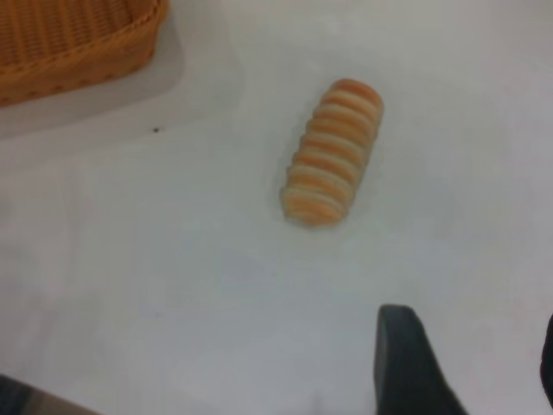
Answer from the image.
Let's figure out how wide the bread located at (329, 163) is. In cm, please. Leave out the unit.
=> 6.1
